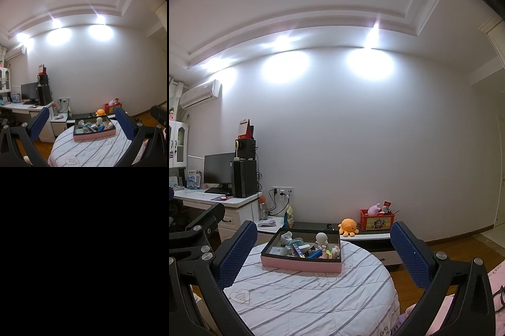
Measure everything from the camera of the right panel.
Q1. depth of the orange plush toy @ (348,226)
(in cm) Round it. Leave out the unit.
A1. 138

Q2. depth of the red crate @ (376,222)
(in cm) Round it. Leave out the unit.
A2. 143

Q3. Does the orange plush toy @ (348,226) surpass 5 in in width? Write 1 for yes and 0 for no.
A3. 1

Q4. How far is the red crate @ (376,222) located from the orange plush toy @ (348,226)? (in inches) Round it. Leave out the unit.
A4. 12

